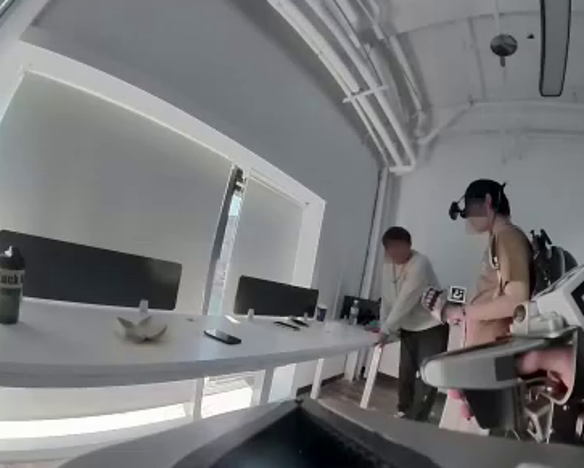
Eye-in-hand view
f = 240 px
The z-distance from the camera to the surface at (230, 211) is 167 centimetres.
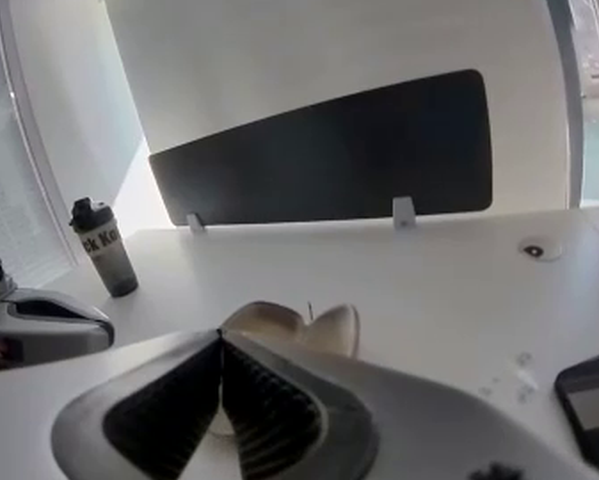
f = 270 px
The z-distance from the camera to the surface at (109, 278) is 45 centimetres.
